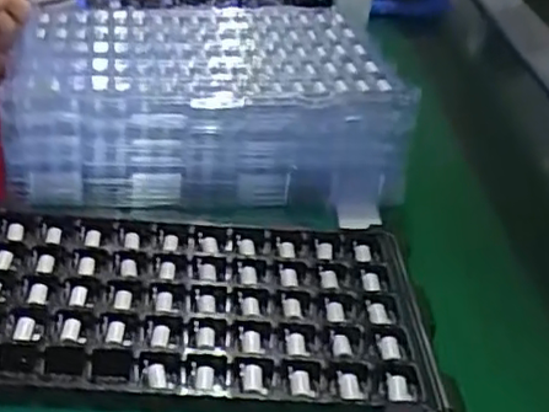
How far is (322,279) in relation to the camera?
60.5 centimetres

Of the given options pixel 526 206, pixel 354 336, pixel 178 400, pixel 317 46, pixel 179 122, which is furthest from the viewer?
pixel 526 206

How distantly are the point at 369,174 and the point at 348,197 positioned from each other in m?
0.029

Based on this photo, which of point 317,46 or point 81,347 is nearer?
point 81,347

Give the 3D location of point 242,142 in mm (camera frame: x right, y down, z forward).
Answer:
(-28, -56, 663)

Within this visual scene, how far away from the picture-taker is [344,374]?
520mm

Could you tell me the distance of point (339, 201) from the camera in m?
0.710

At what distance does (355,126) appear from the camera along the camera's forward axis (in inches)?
26.69

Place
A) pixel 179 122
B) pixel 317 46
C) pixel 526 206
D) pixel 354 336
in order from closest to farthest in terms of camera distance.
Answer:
pixel 354 336 < pixel 179 122 < pixel 317 46 < pixel 526 206

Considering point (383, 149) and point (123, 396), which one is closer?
point (123, 396)

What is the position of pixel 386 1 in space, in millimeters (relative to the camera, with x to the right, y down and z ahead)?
(162, -297, 1123)

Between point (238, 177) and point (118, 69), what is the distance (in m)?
0.147

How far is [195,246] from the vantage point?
62.5 centimetres

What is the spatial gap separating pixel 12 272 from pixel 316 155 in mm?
289

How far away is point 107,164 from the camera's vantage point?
2.114 feet

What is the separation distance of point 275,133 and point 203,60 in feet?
0.346

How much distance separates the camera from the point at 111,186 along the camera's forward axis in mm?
655

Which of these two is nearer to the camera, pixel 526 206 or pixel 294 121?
pixel 294 121

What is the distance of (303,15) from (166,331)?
0.420 meters

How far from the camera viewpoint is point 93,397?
488 mm

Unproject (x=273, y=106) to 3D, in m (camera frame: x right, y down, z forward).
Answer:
(-0.001, -0.086, 0.656)

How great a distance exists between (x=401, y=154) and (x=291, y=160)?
10.1 centimetres

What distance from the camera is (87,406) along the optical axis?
1.608 feet
